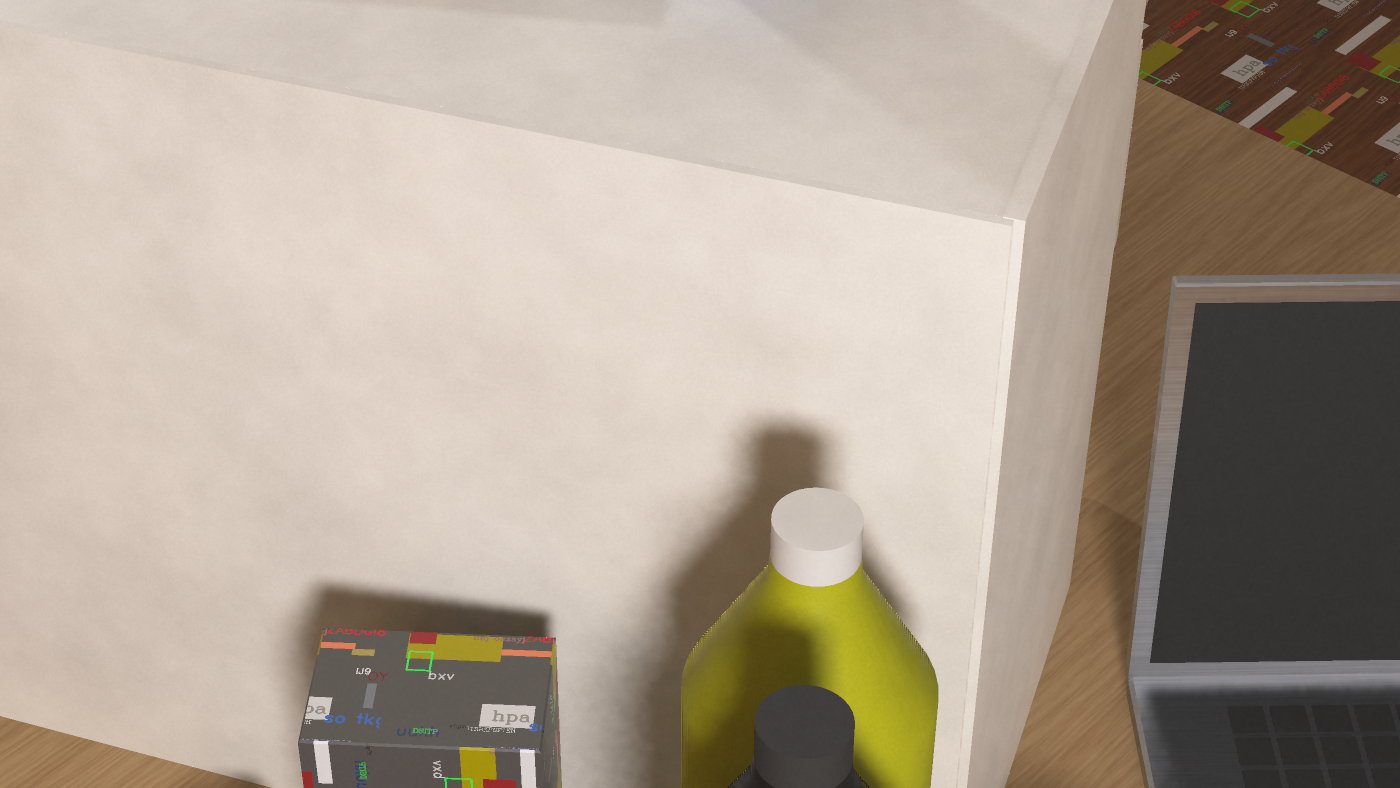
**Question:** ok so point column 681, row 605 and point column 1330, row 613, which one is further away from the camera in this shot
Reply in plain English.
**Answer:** Point column 1330, row 613.

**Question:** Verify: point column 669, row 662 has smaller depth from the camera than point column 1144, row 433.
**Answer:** yep

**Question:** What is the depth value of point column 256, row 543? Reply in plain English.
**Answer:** The depth is 110.6cm.

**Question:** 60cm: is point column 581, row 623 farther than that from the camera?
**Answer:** yep

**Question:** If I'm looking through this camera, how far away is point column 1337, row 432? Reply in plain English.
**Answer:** I'd estimate 116.7cm.

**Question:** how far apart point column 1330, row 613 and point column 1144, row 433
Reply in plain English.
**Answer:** Roughly 19.1cm.

